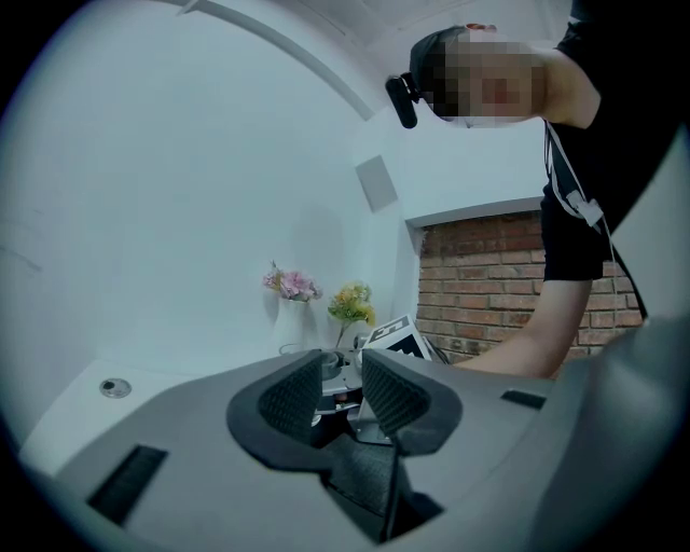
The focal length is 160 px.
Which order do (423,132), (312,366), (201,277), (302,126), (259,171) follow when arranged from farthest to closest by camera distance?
(423,132)
(302,126)
(259,171)
(201,277)
(312,366)

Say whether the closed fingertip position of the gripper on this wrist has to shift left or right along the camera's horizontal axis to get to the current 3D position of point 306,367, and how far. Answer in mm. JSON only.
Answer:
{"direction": "left", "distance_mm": 31}

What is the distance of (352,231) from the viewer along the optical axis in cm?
64.6

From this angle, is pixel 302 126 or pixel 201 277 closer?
pixel 201 277

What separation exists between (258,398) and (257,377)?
0.64 inches

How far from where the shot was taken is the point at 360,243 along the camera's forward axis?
67.6cm

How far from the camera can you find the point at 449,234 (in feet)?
2.175

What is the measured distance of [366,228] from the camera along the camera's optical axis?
70.6cm

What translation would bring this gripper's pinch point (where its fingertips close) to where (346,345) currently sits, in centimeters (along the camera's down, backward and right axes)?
(19.5, -43.3, -0.1)

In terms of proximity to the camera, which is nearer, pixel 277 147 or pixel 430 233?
pixel 277 147

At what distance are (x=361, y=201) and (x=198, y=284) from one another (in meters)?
0.678

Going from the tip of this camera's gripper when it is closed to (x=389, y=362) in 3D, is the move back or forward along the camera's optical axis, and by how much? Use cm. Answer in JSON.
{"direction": "back", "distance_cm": 2.4}

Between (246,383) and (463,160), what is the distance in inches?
35.38

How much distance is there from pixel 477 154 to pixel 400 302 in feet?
2.342

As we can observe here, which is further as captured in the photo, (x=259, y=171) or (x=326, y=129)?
(x=326, y=129)

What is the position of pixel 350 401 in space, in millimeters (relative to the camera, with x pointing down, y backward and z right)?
(139, -152, 7)

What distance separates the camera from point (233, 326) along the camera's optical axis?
1.134 ft

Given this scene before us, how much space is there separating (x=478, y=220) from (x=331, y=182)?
25.46 inches

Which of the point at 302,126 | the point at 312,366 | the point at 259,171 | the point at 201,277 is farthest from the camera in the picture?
the point at 302,126

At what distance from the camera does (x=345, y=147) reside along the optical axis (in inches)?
25.38

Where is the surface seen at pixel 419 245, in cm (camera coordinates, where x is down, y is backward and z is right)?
(-14.4, -74.5, 36.7)

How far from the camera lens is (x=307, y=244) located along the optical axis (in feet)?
1.664

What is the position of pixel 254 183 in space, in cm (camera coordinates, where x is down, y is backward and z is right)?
(-25.4, -38.6, -24.9)

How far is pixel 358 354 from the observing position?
19.6 centimetres

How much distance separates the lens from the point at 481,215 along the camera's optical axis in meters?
0.508

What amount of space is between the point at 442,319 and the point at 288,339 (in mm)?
590

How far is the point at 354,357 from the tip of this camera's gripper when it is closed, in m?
0.110
